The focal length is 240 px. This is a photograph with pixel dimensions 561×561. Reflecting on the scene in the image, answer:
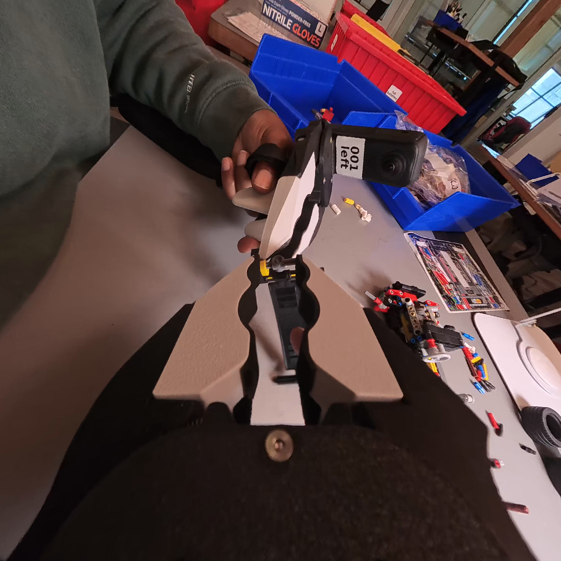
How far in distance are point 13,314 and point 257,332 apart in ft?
0.56

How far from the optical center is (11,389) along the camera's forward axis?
0.455 ft

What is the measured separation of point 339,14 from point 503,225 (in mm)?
1971

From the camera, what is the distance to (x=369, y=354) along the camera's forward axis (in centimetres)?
7.4

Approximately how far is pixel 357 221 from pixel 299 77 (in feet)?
1.19

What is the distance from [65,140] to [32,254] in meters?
0.10

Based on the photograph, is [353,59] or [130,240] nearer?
[130,240]

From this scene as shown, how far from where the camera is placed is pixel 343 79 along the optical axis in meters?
0.57

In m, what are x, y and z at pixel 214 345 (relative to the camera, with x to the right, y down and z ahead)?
(-0.022, 0.021, 0.077)

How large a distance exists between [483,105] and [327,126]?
12.312ft

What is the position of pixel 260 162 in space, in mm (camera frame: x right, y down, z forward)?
(-16, -92, 184)

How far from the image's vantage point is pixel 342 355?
0.241ft

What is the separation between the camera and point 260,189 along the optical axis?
181 millimetres

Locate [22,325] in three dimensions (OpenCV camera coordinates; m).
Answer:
(-0.171, 0.030, 0.156)

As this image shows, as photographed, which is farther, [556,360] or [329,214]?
[556,360]

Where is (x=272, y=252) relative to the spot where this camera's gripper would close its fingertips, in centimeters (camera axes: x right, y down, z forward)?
(-0.5, -0.4, 0.1)

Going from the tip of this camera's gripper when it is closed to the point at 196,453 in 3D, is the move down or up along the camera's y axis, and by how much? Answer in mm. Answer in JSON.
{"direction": "down", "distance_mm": 50}

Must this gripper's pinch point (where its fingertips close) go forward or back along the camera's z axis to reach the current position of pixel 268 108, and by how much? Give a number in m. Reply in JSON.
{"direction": "forward", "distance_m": 0.102}

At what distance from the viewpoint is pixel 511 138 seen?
4.36m

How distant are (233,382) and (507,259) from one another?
95.63 inches

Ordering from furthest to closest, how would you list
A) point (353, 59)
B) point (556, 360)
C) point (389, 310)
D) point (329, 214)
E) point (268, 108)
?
point (353, 59), point (556, 360), point (329, 214), point (389, 310), point (268, 108)

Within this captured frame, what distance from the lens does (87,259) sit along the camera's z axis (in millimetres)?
194

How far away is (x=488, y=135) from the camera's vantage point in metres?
4.64

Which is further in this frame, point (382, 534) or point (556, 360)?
point (556, 360)

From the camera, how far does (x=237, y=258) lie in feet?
0.84

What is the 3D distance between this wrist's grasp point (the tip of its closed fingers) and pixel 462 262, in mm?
497

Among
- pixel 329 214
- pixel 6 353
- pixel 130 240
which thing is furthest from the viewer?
pixel 329 214
